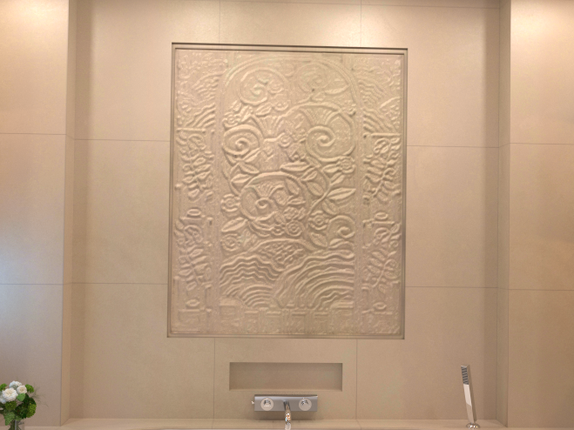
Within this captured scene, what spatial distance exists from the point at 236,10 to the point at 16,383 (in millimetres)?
1853

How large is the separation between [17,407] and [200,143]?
1360 millimetres

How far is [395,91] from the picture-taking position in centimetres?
355

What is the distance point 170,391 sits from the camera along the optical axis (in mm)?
3430

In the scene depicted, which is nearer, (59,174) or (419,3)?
(59,174)

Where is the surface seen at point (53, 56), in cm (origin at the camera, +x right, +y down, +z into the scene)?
(-100, -68, 332)

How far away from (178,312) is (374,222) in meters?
0.98

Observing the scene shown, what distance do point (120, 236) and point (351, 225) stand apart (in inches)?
40.9

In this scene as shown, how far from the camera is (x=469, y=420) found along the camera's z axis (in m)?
3.33

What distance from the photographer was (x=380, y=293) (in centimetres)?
351

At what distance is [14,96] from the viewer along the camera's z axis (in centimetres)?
330

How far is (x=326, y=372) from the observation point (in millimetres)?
3501

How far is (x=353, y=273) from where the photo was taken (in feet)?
11.5

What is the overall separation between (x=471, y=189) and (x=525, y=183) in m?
0.25

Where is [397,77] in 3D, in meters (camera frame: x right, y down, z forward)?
(0.51, -0.63, 3.55)

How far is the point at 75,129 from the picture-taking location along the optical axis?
3.46 metres

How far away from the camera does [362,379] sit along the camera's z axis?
3.47 meters

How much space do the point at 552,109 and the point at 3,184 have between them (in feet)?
7.86

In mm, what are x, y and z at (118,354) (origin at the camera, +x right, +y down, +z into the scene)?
(-748, 622, 3427)
